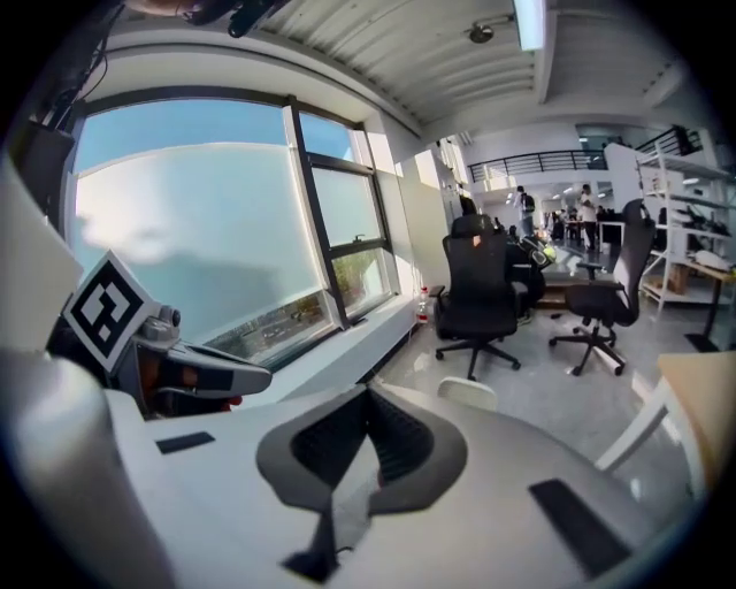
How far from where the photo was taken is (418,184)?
147.9 centimetres

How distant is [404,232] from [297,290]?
1222mm

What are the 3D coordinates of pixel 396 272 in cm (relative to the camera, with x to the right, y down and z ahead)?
(32.2, -29.7, 200.5)

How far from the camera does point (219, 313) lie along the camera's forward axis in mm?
866

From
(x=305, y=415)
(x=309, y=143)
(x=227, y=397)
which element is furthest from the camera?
(x=309, y=143)

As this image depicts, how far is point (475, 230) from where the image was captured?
3.810 feet

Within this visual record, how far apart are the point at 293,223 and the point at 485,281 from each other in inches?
59.66

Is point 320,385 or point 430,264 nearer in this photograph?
point 320,385

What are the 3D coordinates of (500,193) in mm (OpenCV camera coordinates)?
(3785, -2971, 3837)

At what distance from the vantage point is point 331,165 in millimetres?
1301

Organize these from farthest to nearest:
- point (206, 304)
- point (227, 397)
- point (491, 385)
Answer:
point (491, 385), point (206, 304), point (227, 397)

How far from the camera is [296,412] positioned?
6.9 cm

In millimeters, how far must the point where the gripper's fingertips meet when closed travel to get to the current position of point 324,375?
1045

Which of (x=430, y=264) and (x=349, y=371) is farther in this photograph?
(x=430, y=264)

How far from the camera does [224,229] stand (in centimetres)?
85.6

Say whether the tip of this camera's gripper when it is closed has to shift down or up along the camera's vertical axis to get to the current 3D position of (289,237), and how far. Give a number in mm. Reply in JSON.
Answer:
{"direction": "up", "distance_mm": 495}

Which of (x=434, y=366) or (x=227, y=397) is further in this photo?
(x=434, y=366)

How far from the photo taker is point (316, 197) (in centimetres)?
120.6

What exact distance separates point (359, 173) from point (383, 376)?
1.946m

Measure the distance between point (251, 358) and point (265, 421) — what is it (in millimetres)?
1301

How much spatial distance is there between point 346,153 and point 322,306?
5.398 feet

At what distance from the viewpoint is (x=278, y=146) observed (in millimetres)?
1008

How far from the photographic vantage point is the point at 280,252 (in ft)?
3.751

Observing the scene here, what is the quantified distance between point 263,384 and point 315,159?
5.375 feet

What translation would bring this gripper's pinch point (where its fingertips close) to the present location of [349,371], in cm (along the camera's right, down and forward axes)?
(-13.1, 46.7, 106.5)

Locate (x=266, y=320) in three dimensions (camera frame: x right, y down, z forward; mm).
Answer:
(-727, 163, 1128)

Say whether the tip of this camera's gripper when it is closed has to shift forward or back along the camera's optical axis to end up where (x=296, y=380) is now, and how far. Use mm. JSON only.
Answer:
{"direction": "forward", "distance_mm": 838}
